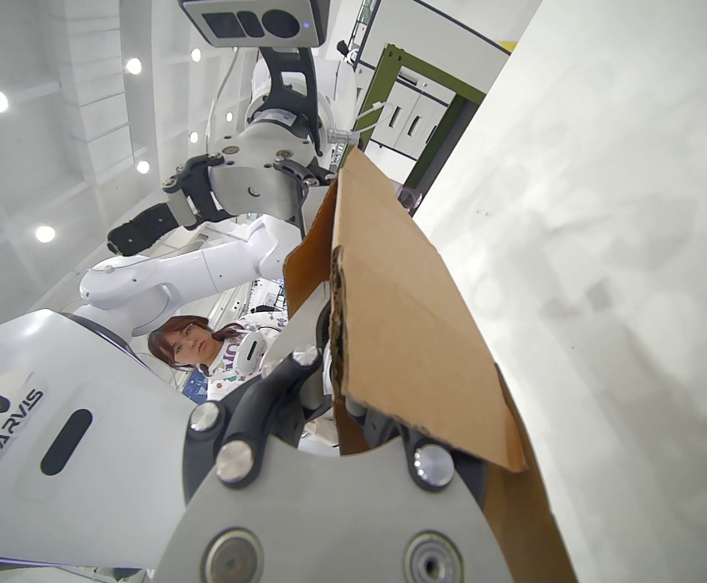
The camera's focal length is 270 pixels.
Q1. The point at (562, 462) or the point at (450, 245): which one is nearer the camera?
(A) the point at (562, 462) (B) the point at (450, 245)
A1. (A)

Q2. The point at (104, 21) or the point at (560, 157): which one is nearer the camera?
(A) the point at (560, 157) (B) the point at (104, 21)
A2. (A)

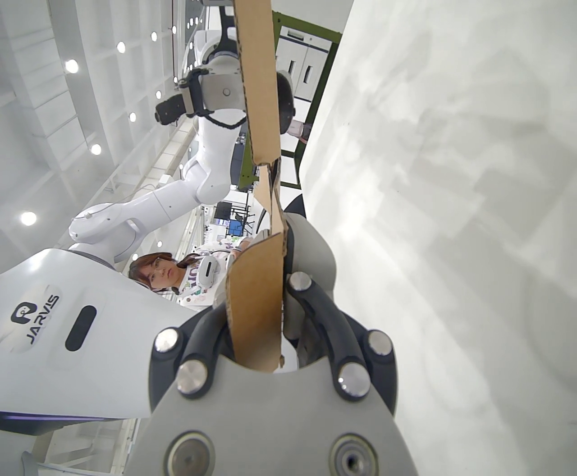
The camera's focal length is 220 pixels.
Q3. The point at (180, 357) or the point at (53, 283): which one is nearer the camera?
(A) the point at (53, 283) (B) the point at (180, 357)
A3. (B)

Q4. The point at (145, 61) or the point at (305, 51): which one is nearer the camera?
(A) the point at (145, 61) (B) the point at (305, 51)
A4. (B)

